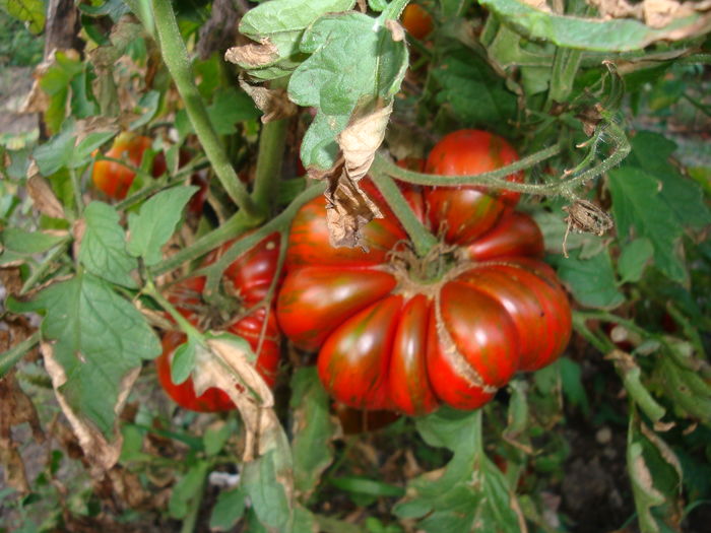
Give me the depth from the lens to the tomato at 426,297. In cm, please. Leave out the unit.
38.9
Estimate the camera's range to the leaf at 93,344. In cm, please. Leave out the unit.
35.3
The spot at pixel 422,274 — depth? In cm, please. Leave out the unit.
39.4
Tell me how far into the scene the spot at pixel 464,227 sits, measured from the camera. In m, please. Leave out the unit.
0.387
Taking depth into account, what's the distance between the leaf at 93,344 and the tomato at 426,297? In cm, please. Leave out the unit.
13.2
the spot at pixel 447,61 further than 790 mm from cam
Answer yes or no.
no
